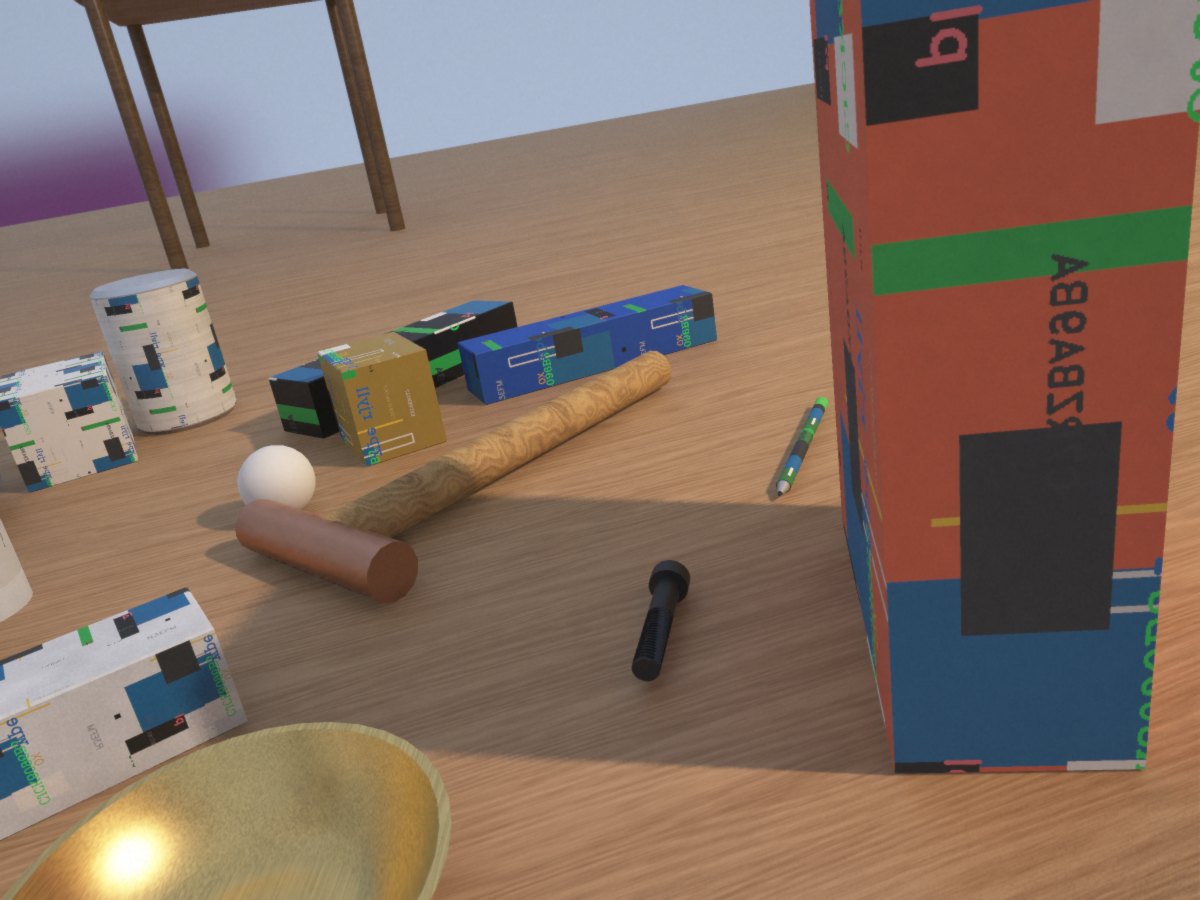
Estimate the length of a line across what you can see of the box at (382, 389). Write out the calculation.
Real size ~ 7.8 cm
Endpoints: (368, 339), (400, 455)
Apparent size = sqrt((400 - 368)**2 + (455 - 339)**2) = 120 px
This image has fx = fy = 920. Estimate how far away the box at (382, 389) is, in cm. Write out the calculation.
Depth = focal length * real size / apparent size = 920 * 7.8 / 120 = 59.8 cm
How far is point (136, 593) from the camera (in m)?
0.442
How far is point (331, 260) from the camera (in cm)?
143.0
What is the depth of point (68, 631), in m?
0.417
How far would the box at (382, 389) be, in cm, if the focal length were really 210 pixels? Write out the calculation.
Depth = focal length * real size / apparent size = 210 * 7.8 / 120 = 13.7 cm
